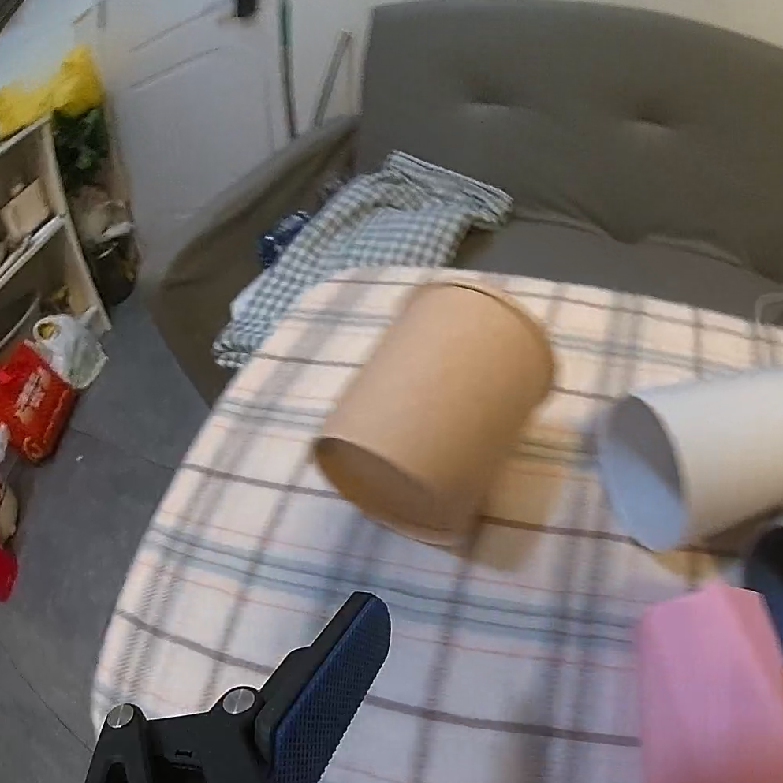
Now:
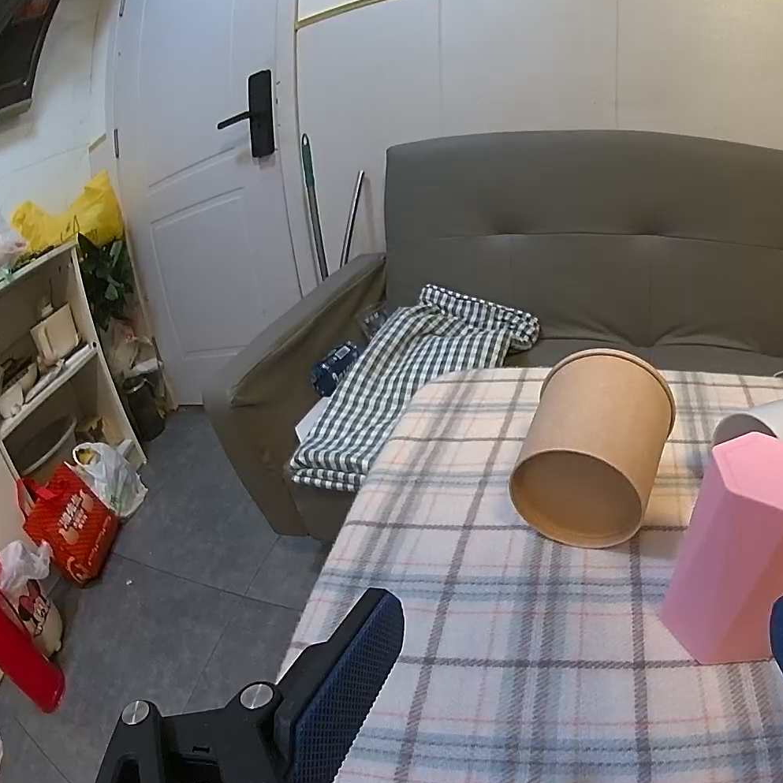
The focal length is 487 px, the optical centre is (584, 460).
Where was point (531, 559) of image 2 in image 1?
[345, 544]
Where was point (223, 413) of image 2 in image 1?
[155, 291]
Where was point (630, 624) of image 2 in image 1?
[430, 656]
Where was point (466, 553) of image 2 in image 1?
[281, 523]
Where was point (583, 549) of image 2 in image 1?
[407, 541]
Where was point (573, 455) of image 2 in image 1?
[355, 447]
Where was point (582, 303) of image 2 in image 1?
[561, 186]
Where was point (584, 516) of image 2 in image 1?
[407, 502]
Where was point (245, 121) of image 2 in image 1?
out of view
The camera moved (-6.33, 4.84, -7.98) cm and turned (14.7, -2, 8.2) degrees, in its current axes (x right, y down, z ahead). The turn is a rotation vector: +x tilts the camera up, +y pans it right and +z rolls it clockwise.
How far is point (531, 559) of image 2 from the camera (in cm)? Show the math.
In image 1: (345, 544)
Lens distortion: too large to triangulate
Estimated depth ~ 26.8 cm
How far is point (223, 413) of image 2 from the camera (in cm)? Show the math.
In image 1: (155, 291)
Lens distortion: too large to triangulate
Estimated depth ~ 59.5 cm
